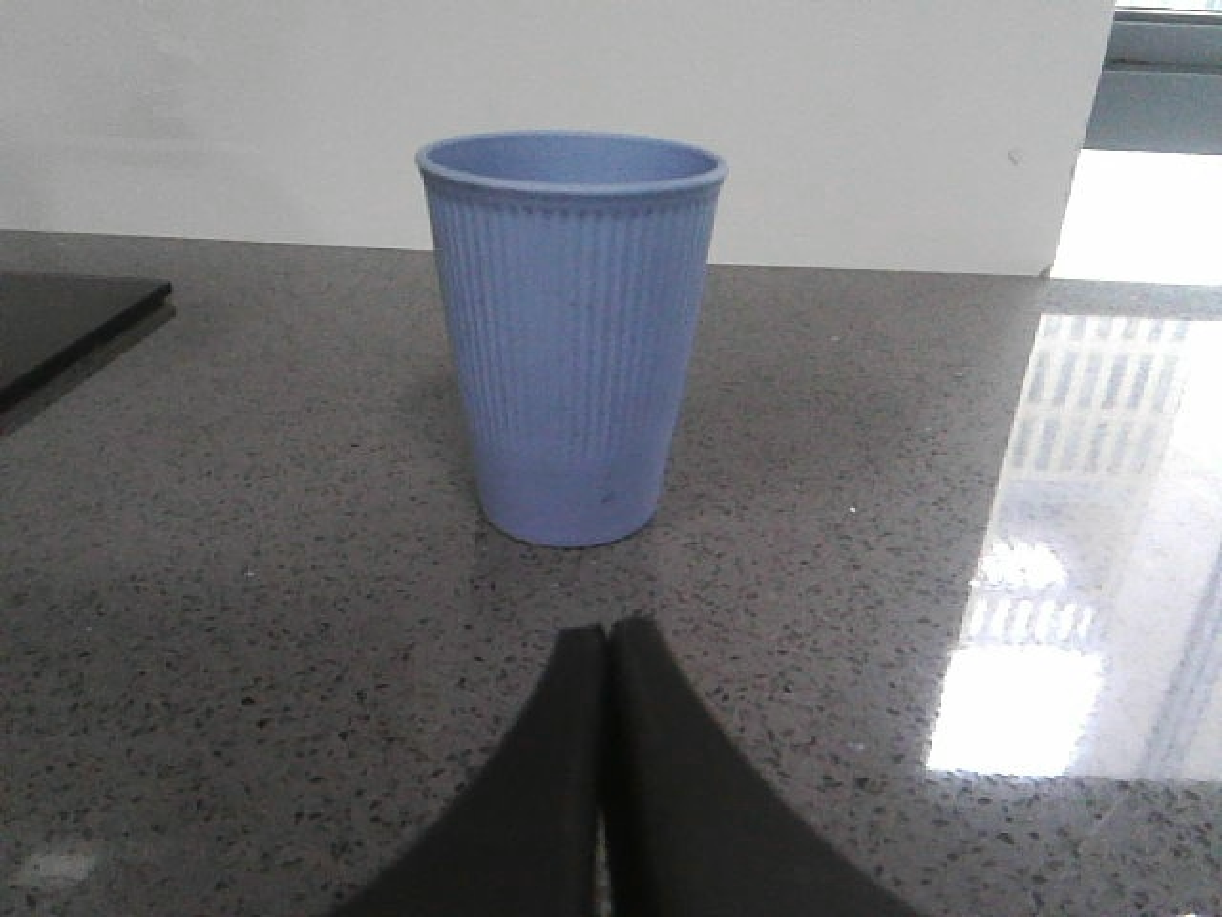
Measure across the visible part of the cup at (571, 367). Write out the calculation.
True size ≈ 12.2 cm
Edge pixels: (571, 132), (571, 547)
Apparent size = 547 − 132 = 415 px
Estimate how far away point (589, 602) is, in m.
0.251
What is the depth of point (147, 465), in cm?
31.0
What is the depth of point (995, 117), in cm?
51.5
